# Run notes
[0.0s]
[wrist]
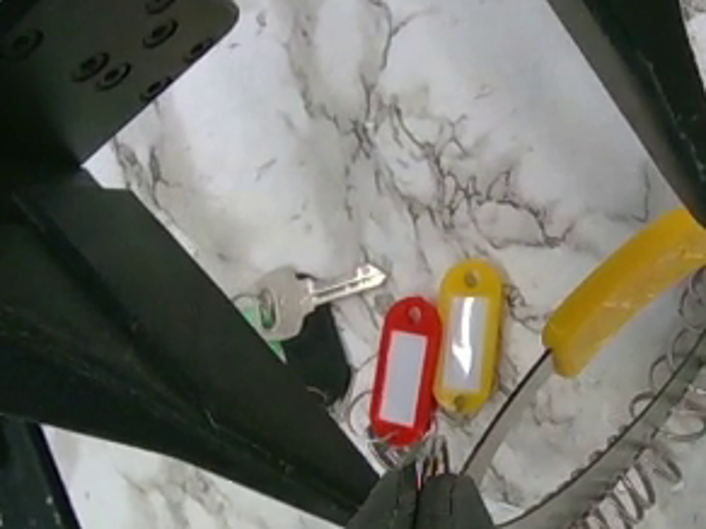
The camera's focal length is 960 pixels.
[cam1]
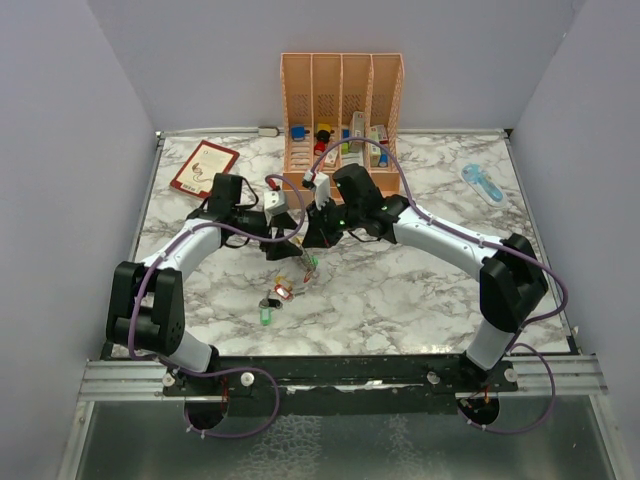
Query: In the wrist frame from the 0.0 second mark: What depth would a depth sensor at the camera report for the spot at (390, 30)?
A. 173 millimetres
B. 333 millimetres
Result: B
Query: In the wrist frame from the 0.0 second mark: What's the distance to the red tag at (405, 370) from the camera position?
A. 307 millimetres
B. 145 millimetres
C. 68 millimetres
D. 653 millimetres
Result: A
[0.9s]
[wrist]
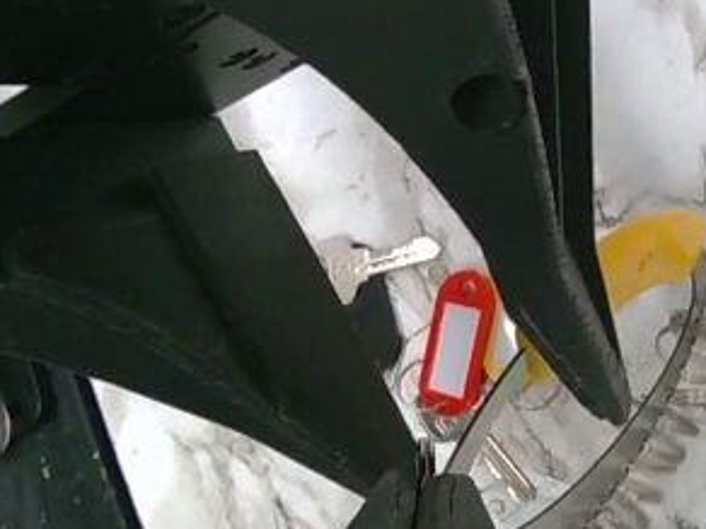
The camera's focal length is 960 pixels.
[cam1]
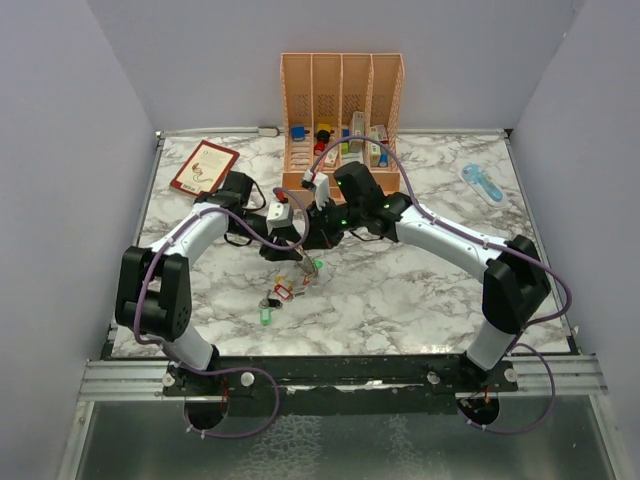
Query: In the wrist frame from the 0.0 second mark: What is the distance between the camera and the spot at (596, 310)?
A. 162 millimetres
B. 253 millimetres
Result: A
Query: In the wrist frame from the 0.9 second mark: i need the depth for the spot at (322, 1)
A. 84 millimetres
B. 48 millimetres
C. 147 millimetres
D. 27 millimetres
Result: A
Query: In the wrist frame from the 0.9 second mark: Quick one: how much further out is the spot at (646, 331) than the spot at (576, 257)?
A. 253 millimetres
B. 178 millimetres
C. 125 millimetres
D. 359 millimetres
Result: C
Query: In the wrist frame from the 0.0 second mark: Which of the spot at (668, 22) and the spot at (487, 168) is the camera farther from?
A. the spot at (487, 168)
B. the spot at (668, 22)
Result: A
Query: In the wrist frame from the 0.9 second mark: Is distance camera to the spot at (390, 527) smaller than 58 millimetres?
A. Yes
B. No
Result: B
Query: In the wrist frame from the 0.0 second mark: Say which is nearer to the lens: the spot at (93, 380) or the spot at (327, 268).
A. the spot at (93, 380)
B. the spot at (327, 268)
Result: A
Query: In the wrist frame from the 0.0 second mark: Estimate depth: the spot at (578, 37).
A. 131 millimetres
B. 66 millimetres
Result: A
